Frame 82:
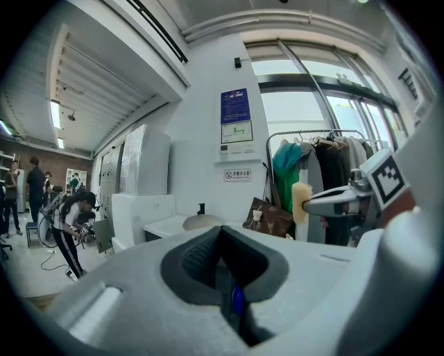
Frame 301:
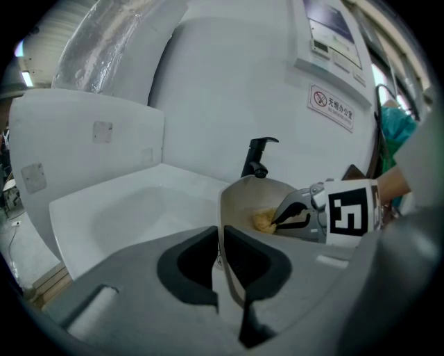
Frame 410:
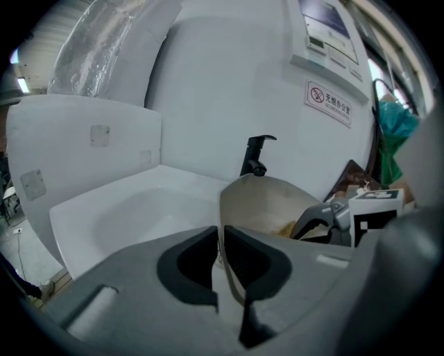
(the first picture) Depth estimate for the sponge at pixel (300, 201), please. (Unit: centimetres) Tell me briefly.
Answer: 18.0 cm, roughly.
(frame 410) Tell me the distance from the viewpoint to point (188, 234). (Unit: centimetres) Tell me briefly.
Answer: Somewhere near 8.2 cm.
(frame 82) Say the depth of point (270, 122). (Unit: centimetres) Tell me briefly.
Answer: The camera is 123.7 cm from point (270, 122).
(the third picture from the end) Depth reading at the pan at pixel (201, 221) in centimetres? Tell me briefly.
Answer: Around 80.6 cm.
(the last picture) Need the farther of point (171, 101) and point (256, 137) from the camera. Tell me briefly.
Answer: Probably point (171, 101).
